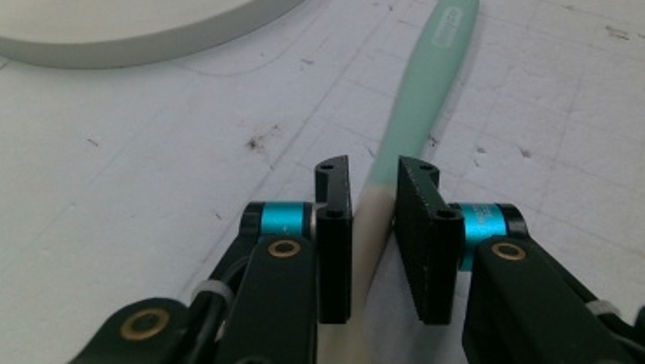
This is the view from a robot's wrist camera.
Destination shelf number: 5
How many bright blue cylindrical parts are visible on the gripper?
Two parts

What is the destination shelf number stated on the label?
The destination shelf number is 5.

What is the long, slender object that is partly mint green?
It appears to be the handle of a utensil or tool.

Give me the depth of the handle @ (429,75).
Somewhere near 13.1 centimeters.

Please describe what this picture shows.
The picture shows a black gripper with blue parts positioned around a mint-green and off-white handle on a marked white surface, with part of a pale, round-edged object at the upper left.

